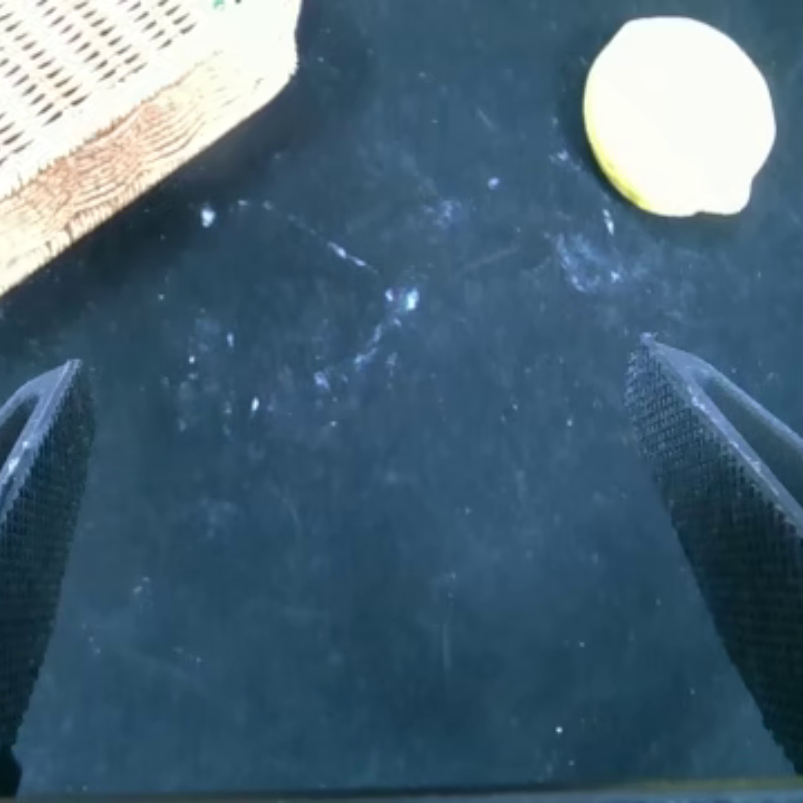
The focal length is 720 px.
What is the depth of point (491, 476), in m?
0.293
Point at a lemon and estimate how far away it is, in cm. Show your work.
Position in the image: (679, 112)
Endpoints: (585, 117), (772, 117)
Size in the image = 772 − 585 = 187 px
True size ≈ 7.1 cm
Depth = focal length × true size / size in the image = 720 × 7.1 / 187 = 27.3 cm
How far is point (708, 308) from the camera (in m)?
0.319
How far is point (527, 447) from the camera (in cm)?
29.7
